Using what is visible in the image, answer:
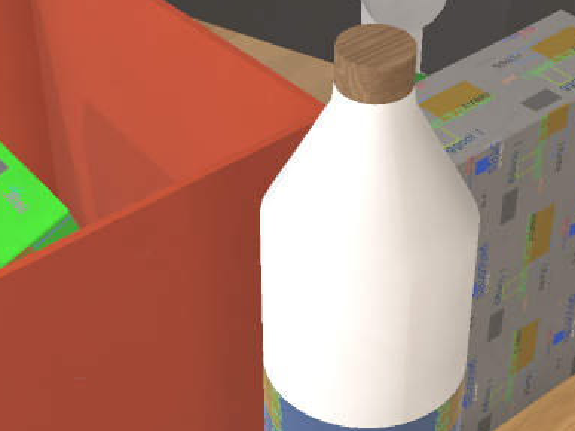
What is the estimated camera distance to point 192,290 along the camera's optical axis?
25.98 inches

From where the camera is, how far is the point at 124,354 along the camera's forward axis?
65.0cm

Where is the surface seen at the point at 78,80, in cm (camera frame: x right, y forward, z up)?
(-11.9, 84.7, 7.7)

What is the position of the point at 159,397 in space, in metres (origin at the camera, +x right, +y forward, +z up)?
(-0.059, 0.682, -0.084)

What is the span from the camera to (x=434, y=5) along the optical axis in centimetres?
94.9

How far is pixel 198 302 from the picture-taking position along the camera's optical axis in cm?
66.7

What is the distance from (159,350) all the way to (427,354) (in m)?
0.137

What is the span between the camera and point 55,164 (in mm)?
920

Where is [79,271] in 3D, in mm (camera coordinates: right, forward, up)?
(-85, 606, -23)

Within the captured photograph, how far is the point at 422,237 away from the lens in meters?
0.557

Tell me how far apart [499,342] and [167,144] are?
0.675 ft

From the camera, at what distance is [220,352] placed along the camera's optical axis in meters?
0.696

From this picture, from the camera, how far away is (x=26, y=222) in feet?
2.195

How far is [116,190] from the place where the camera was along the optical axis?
34.18 inches
